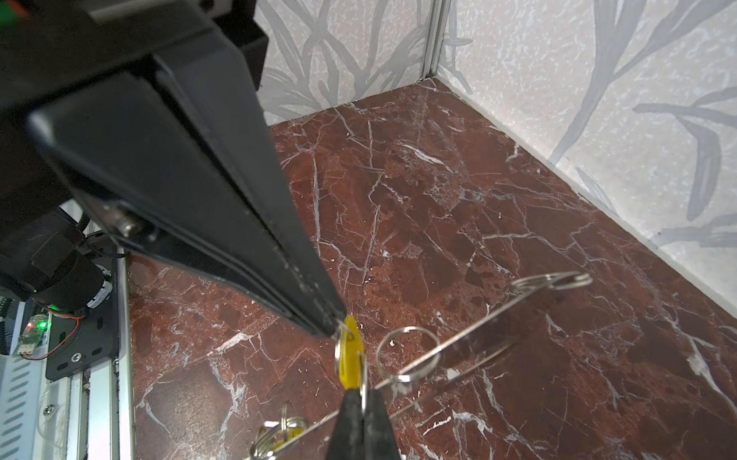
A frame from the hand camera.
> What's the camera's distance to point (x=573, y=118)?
about 539 mm
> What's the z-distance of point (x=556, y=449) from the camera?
about 311 mm
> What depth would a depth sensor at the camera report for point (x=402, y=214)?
about 490 mm
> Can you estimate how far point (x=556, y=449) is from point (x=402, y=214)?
about 329 mm
